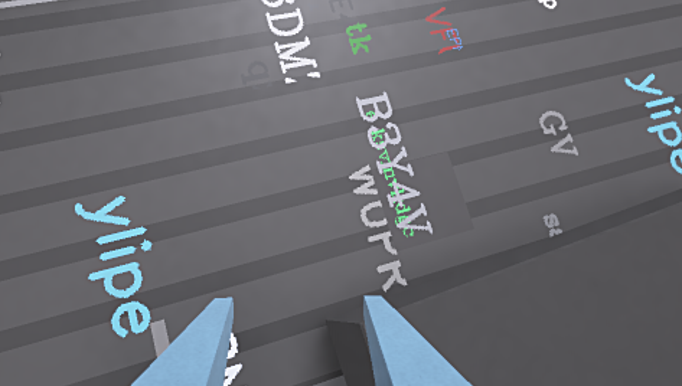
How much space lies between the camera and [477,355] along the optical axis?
173 millimetres

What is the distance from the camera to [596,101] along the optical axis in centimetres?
26.1

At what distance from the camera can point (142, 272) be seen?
0.19 meters

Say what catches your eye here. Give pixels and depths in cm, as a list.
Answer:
- box (648,331): 19.0 cm

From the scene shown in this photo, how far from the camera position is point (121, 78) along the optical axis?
0.668 feet

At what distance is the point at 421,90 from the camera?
0.780 ft

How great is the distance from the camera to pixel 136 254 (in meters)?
0.19

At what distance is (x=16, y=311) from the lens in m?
0.18

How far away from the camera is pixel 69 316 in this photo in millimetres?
183
